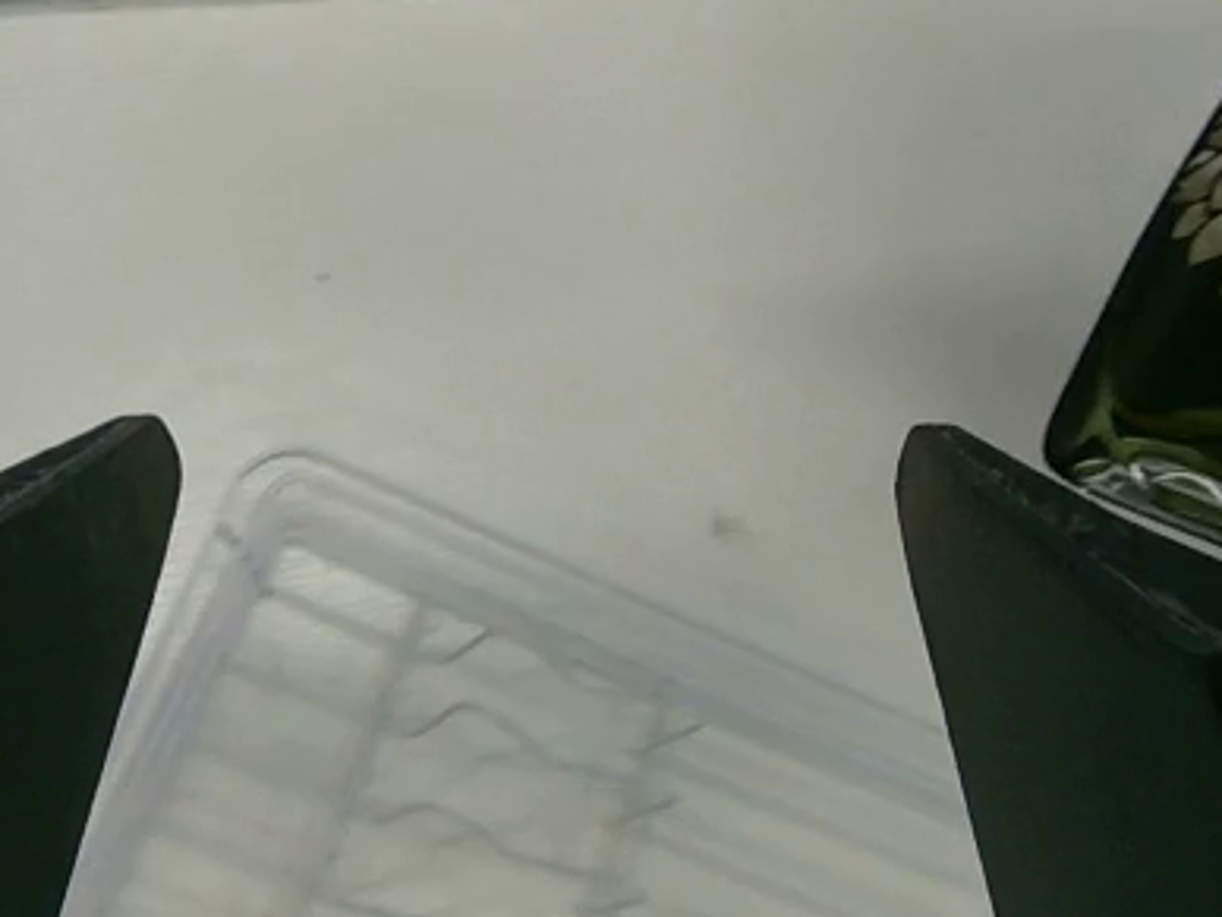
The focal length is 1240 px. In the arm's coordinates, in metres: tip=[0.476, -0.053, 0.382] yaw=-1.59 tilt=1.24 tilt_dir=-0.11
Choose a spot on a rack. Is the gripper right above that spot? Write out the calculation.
Rack: pixel (502, 789)
Spot straight below the gripper: (344, 651)
Offset right in the image ≈ 0.063 m
Offset up in the image ≈ -0.050 m
Image right, in the arm's axes = (cos(yaw), sin(yaw)) = (cos(-1.59), sin(-1.59)) = (-0.019, -1.000)
Image up, in the arm's axes = (-sin(yaw), cos(yaw)) = (1.000, -0.019)
Move = offset right × image right + offset up × image up = 0.063 × (-0.019, -1.000) + (-0.050) × (1.000, -0.019) = (-0.051, -0.062) m
Goal = tip + move = (0.476, -0.053) + (-0.051, -0.062) = (0.425, -0.115) m
Distance to move = √((-0.051)² + (-0.062)²) = 0.080 m
Lined up (within 0.02 m)? 0.080 ≥ 0.02, so no
